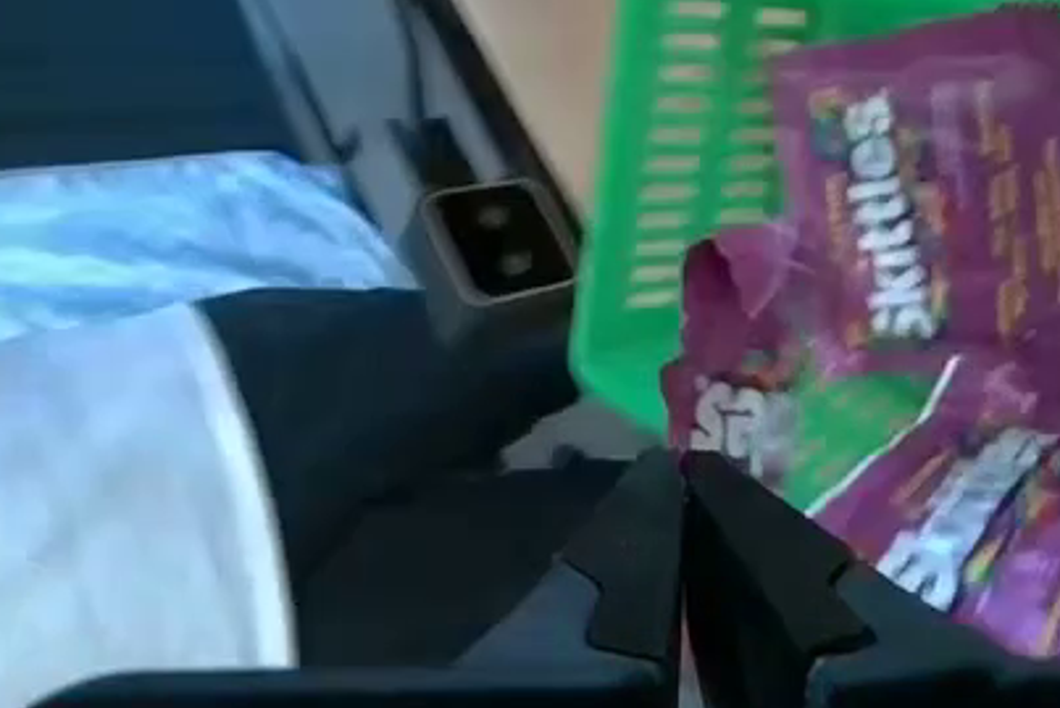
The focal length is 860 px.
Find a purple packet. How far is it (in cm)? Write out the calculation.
Pixel: (942, 151)
Edge pixels: (927, 25), (971, 348)
Span in the image = sqrt((971 - 927)^2 + (348 - 25)^2) = 326 px
Actual span ≈ 6.4 cm
Depth = focal length * actual span / span in the image = 860 * 6.4 / 326 = 16.9 cm
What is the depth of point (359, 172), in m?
2.24
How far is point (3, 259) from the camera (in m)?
1.83
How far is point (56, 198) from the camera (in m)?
1.94
